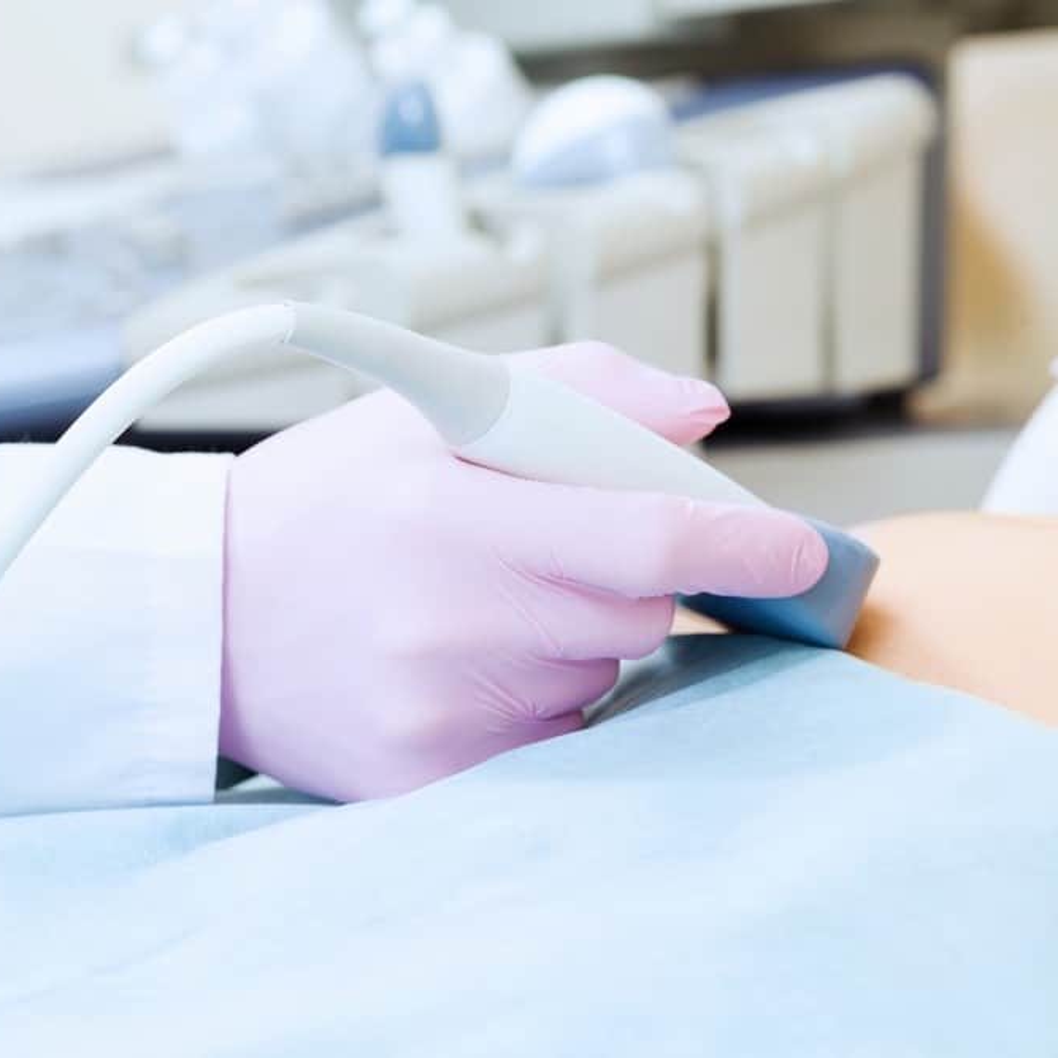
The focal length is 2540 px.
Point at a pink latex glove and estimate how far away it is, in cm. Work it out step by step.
Pixel: (459, 586)
Opposite edges: (226, 662), (797, 519)
Size in the image = √((797 - 226)² + (662 - 519)²) = 589 px
Real size ≈ 14.5 cm
Depth = focal length · real size / size in the image = 2540 · 14.5 / 589 = 62.5 cm
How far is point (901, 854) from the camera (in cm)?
52.9
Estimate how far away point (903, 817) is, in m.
0.539
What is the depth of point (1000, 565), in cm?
65.4
